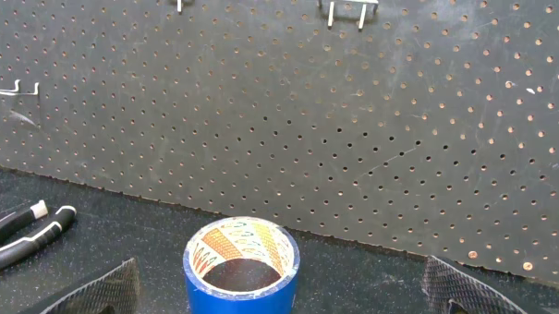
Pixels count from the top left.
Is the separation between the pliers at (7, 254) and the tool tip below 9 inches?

No

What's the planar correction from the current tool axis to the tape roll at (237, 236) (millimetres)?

It's 43 millimetres left and 113 millimetres down in the gripper's frame.

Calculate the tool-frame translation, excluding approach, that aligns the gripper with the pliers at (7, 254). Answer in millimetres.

To line the gripper up with the pliers at (7, 254) in its own frame, it should move 248 millimetres left and 121 millimetres down.

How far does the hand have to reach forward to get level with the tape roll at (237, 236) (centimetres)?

Approx. 14.2 centimetres.

